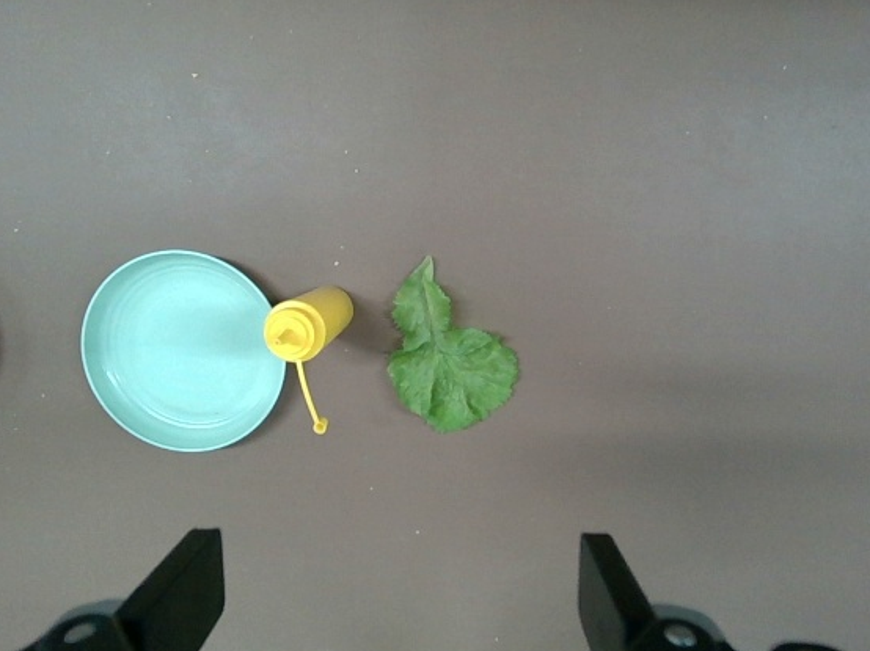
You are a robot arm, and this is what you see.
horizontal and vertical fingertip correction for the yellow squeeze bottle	left: 9.1 cm, then up: 2.8 cm
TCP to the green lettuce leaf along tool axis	43.2 cm
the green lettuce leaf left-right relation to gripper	right
